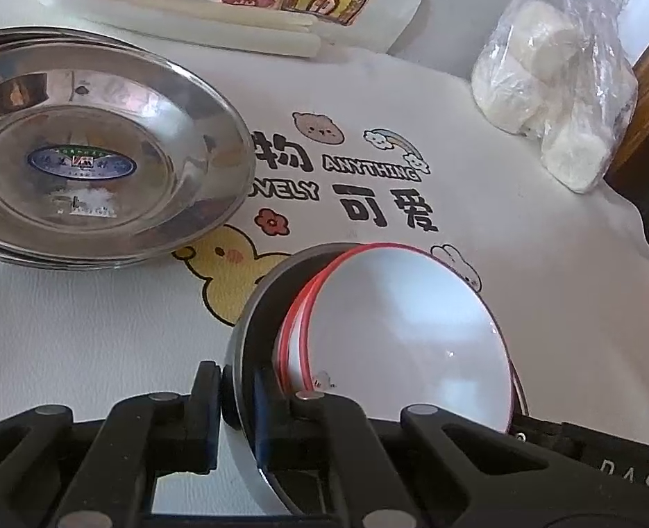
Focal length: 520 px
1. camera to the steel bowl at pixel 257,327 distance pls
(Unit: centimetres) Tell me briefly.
Roughly 15.0 cm.
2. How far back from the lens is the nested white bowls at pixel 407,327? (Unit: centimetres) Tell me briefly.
I'd say 19.0 cm.
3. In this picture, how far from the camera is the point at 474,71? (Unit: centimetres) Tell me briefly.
52.5 cm.
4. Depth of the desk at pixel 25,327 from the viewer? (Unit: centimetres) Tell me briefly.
The camera is 16.7 cm from the desk at pixel 25,327.
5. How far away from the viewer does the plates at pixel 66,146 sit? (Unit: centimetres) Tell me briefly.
21.8 cm or so.
